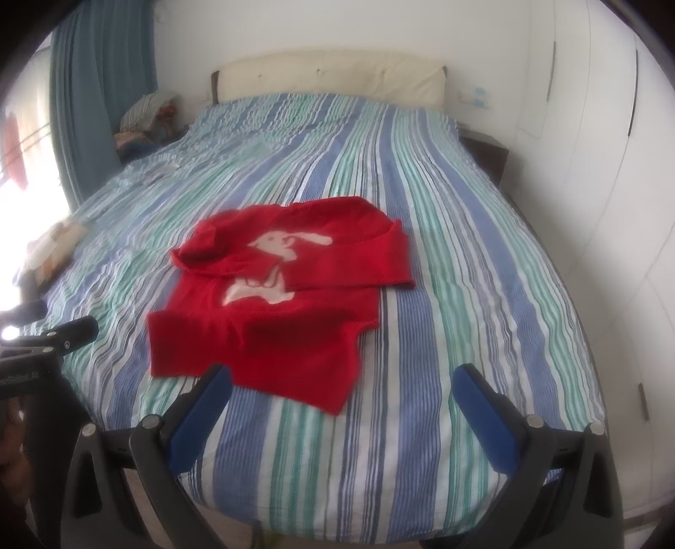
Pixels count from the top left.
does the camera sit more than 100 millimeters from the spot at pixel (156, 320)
Yes
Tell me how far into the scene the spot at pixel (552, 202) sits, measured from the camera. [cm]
104.8 centimeters
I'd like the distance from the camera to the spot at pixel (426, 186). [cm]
63.6 centimeters
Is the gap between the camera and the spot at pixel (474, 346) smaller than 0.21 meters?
No
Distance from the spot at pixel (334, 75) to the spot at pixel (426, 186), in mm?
1269 millimeters
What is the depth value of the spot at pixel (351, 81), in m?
1.255 meters
